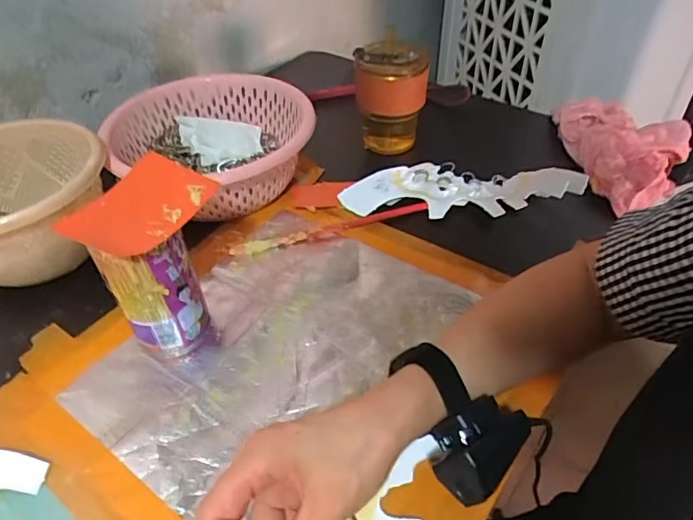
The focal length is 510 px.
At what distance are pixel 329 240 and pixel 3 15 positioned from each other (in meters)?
0.396

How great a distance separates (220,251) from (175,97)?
217mm

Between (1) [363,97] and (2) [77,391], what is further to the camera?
(1) [363,97]

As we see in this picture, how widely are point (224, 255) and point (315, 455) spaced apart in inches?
11.08

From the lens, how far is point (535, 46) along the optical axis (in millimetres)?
801

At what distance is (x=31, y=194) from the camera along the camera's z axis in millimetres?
548

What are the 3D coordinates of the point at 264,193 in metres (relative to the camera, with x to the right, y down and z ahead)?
(-0.087, -0.070, 0.536)

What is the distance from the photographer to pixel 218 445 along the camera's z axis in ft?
1.220

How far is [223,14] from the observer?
66.1 centimetres

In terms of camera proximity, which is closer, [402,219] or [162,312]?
[162,312]

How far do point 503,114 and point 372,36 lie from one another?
0.477m

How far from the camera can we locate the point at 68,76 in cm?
57.4

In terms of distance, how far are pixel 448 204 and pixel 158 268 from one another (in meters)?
0.309

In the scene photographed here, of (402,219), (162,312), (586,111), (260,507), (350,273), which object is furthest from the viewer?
(586,111)

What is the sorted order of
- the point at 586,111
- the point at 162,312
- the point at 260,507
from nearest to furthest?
the point at 260,507 → the point at 162,312 → the point at 586,111

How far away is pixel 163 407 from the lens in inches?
15.39

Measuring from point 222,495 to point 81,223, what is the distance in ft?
0.714

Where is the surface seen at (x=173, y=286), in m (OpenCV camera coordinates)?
(-0.134, 0.020, 0.393)

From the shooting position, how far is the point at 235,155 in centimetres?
60.0

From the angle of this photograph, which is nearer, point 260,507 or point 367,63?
point 260,507

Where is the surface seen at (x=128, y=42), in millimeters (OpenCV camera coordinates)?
(-257, -256, 597)

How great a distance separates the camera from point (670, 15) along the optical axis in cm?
65.3

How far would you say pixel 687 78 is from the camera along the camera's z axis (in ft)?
2.322
